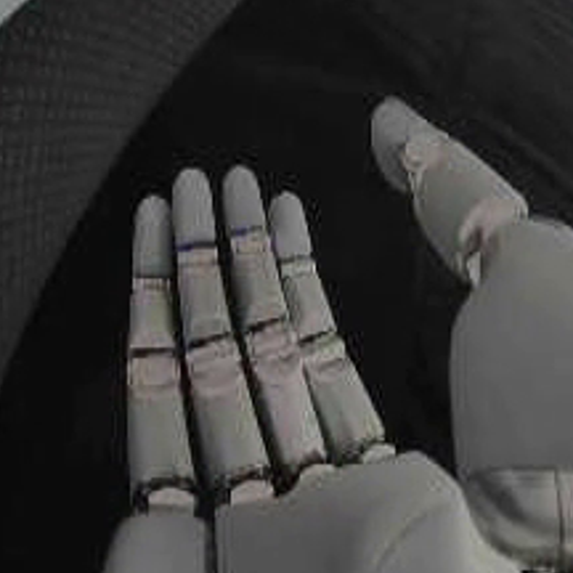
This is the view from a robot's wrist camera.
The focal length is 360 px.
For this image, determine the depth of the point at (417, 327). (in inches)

About 23.5 inches.

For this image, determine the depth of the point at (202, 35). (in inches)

About 12.3 inches.

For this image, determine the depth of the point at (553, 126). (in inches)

About 34.5 inches.

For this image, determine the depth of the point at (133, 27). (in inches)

About 8.3 inches.

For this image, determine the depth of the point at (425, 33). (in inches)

About 35.0 inches.

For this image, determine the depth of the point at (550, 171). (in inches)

About 31.4 inches.

